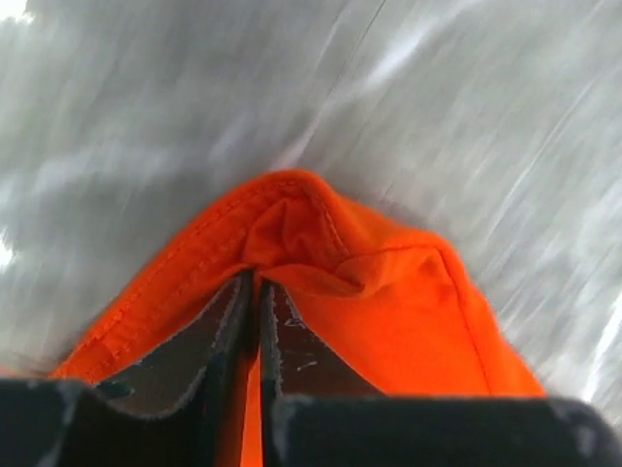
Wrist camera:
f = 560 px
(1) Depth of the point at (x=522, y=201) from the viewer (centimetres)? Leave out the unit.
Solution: 17.4
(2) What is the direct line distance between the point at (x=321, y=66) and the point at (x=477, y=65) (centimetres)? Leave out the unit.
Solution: 4.5
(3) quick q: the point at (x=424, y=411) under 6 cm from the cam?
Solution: Yes.
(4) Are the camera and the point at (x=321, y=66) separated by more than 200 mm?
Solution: No.
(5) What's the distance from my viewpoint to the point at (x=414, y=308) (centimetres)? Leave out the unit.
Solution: 16.7
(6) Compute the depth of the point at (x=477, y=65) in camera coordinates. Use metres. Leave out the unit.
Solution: 0.152
